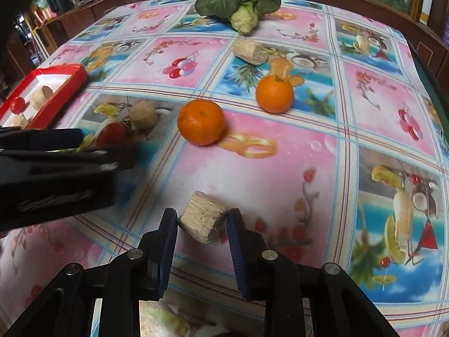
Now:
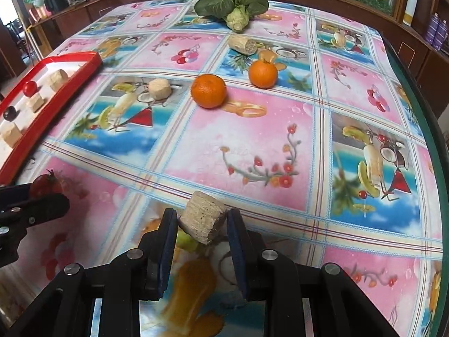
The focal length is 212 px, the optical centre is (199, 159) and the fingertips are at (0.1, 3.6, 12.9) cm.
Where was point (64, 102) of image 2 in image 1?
[46, 125]
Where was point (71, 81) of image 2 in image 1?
[52, 100]
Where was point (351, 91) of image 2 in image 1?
[381, 113]
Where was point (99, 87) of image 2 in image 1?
[82, 108]
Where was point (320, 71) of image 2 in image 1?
[344, 87]
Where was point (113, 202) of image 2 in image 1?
[87, 262]
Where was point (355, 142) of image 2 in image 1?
[385, 189]
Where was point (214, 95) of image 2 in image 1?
[207, 129]
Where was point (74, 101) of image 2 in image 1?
[56, 124]
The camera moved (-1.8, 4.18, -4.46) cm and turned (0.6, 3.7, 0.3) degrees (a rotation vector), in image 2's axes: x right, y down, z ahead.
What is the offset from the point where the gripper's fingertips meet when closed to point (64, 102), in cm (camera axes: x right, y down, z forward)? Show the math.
Match in image 1: (46, 125)
Lens distortion: too large to triangulate
Depth ≈ 23.9 cm
Right of the camera ≈ -18.5 cm
Down from the camera ≈ -7.8 cm
From the fingertips = (right, down, depth) - fingertips = (-18.5, -7.8, 23.9) - (0.1, 3.6, 12.9) = (-18.6, -11.4, 11.0) cm
Is that point where the fingertips would close? no
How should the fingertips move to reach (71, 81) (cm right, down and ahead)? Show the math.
Match in image 1: (52, 100)
Lens distortion: too large to triangulate
Depth ≈ 23.8 cm
Right of the camera ≈ -17.6 cm
Down from the camera ≈ -10.7 cm
From the fingertips = (right, down, depth) - fingertips = (-17.6, -10.7, 23.8) - (0.1, 3.6, 12.9) = (-17.7, -14.3, 10.9) cm
Is that point where the fingertips would close? no
